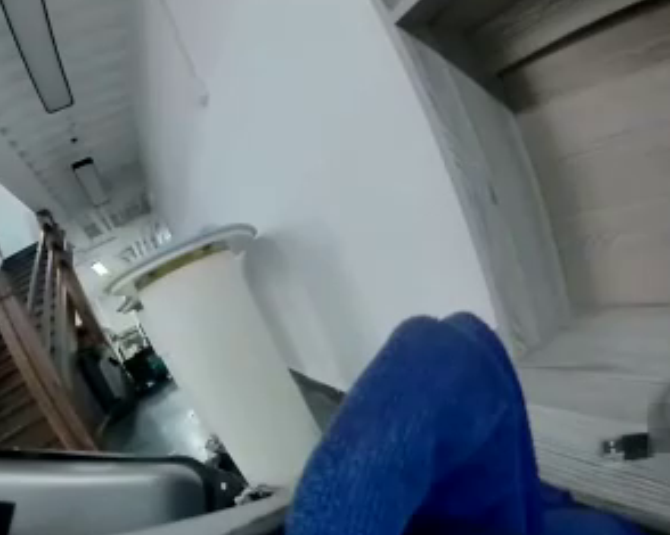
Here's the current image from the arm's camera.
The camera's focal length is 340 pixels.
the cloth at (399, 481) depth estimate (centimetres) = 6
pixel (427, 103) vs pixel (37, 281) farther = pixel (37, 281)
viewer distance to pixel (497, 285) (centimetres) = 29
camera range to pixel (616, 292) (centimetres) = 31
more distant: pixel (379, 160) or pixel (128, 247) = pixel (128, 247)
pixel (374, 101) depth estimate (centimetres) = 56
